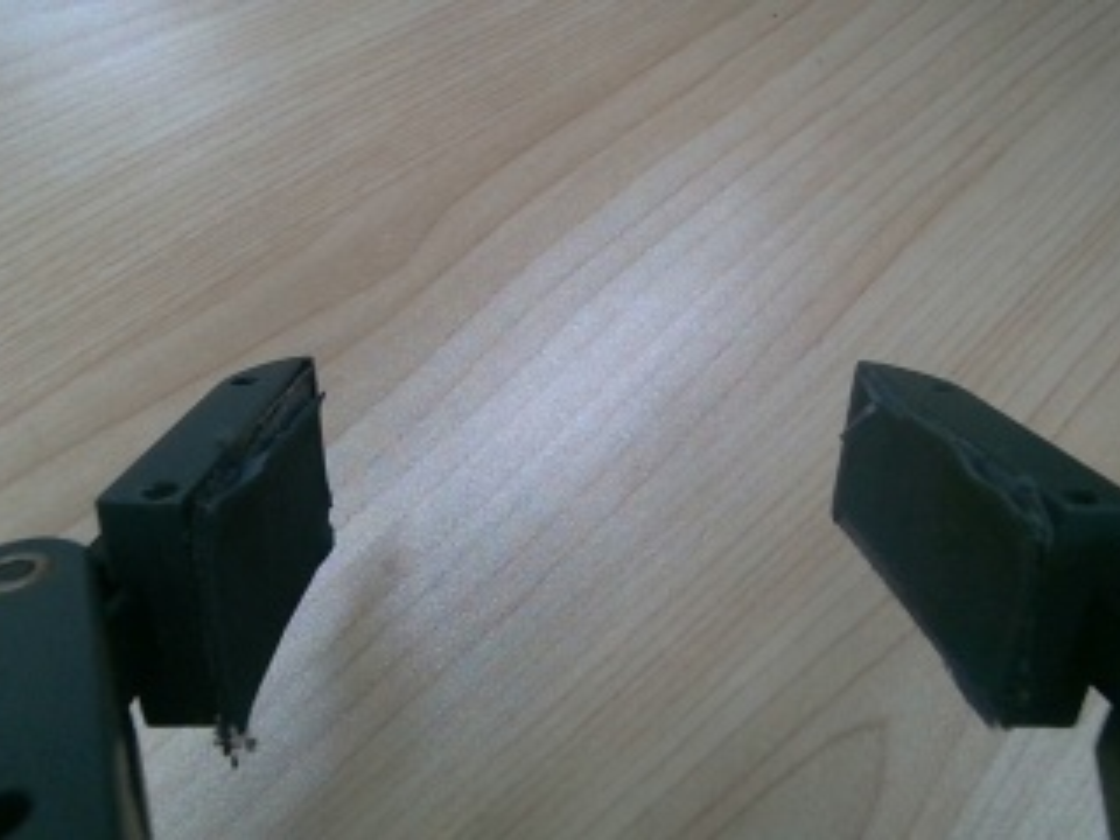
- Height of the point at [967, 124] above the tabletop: 0.0 centimetres
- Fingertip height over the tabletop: 3.8 centimetres
